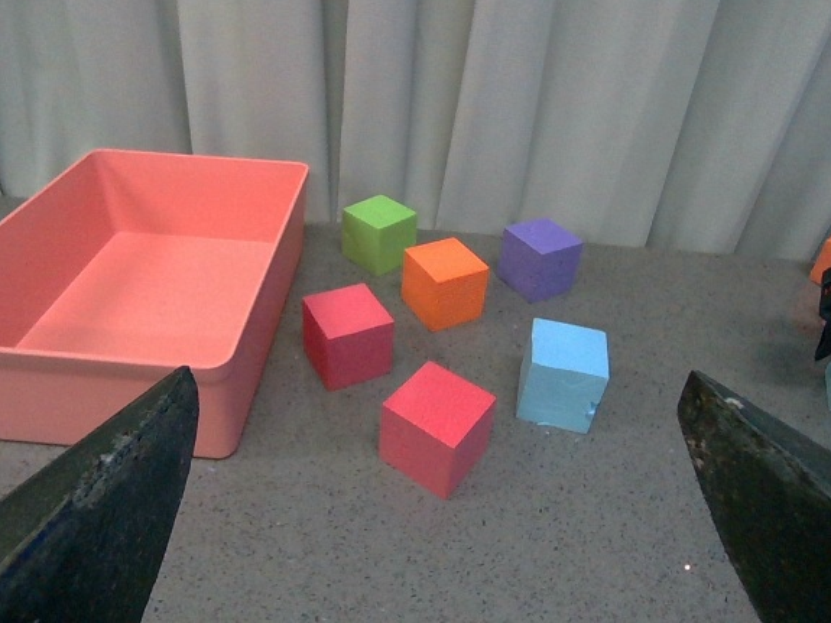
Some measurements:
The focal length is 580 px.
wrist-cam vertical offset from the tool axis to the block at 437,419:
209 millimeters down
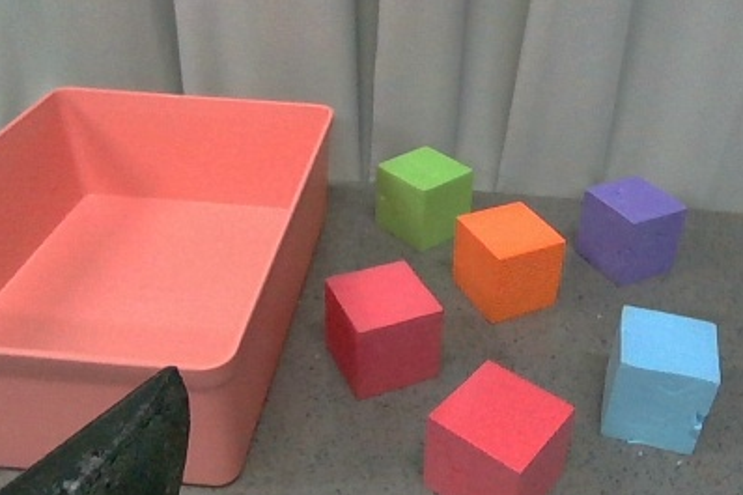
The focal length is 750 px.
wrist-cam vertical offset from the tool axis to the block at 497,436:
210 millimeters down
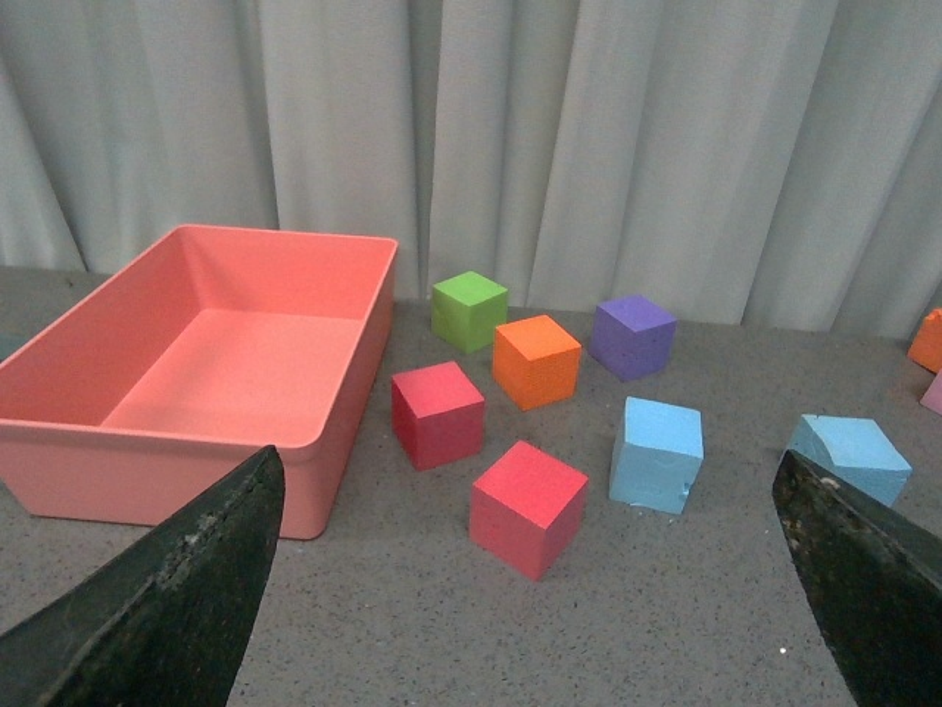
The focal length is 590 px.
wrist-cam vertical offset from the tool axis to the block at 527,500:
209 millimeters down
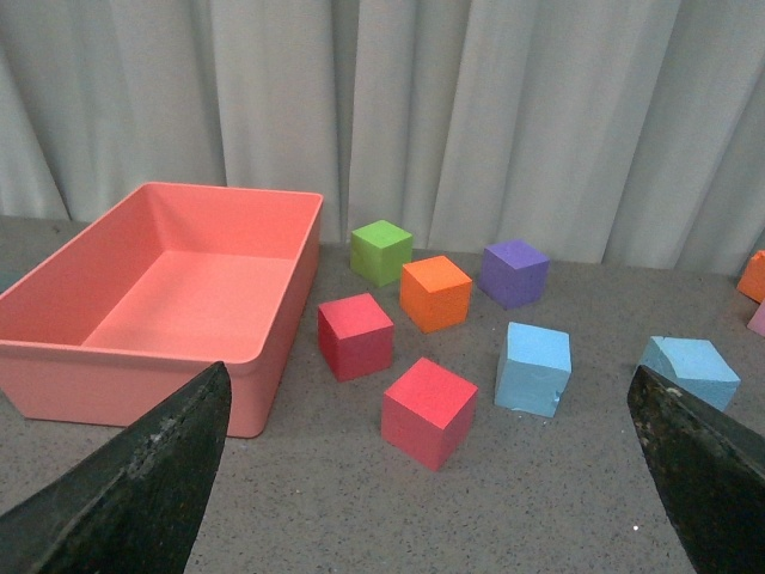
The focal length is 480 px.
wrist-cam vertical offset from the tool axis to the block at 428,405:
209 millimeters down
